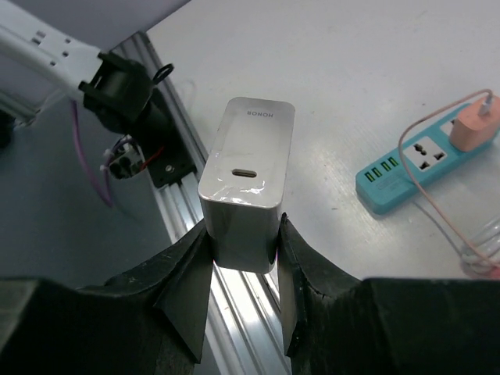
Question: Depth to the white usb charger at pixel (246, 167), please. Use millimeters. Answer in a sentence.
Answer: The estimated depth of the white usb charger at pixel (246, 167) from the camera is 107 mm.

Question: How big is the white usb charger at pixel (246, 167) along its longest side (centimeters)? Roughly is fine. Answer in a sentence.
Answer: A ruler laid along the white usb charger at pixel (246, 167) would read about 7 cm.

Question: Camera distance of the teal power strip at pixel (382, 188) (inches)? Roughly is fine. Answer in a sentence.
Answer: The teal power strip at pixel (382, 188) appears at a camera distance of 13 in.

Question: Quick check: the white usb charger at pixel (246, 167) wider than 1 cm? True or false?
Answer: true

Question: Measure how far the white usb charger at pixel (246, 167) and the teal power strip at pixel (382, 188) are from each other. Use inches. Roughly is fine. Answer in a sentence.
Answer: Between the white usb charger at pixel (246, 167) and the teal power strip at pixel (382, 188), the distance is 11 in.

